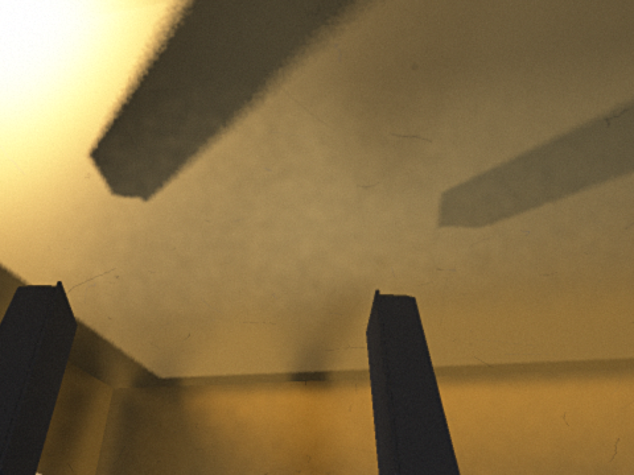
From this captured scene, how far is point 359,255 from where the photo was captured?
0.474 ft

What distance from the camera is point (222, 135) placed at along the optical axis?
4.31 inches

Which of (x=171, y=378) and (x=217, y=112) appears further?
(x=171, y=378)

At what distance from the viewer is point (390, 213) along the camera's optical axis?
0.129 meters

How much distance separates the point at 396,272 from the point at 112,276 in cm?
7.1

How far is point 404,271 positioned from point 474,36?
71mm

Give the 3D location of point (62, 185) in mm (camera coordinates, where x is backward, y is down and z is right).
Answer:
(-125, -10, -51)

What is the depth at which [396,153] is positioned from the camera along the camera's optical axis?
112mm

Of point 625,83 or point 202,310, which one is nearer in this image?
point 625,83

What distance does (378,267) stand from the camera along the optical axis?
149 millimetres

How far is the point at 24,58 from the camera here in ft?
0.314

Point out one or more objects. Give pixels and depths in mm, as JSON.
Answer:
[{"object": "tray", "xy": [312, 199], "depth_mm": 126}]

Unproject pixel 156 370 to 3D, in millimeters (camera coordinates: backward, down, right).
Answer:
(-221, 47, -57)

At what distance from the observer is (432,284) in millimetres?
155

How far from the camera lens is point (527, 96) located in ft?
0.324

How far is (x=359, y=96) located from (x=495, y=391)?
0.139 metres

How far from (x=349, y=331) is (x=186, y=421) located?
0.082 m

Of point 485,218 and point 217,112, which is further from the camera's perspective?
point 485,218
